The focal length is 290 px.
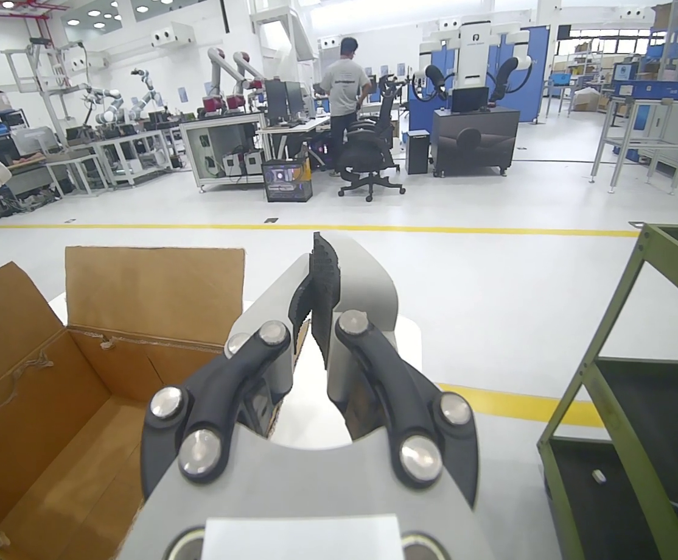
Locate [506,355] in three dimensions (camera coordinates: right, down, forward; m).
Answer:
(0.695, 0.316, 1.264)

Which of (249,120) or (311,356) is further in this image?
(249,120)

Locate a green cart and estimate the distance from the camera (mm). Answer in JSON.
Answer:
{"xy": [625, 421], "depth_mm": 540}

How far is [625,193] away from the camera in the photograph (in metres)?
2.53

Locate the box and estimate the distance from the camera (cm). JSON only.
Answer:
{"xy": [30, 384], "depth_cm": 35.7}

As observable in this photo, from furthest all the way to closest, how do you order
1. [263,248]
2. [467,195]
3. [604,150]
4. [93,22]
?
[93,22], [604,150], [467,195], [263,248]

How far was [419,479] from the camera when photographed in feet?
0.18

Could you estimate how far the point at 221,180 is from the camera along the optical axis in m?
3.40

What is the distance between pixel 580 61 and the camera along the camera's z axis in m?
5.23

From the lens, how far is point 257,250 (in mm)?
2192

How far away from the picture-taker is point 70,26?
467.0cm

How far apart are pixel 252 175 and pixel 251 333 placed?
3.66 meters

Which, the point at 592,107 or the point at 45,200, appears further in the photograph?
the point at 592,107

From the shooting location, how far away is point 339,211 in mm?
2677

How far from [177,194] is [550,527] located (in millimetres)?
4183

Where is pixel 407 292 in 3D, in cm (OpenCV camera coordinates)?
(37.2, 6.7, 165.5)

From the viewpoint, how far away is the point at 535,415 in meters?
1.04

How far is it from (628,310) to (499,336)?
0.70 metres

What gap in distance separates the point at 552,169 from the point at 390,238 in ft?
7.97
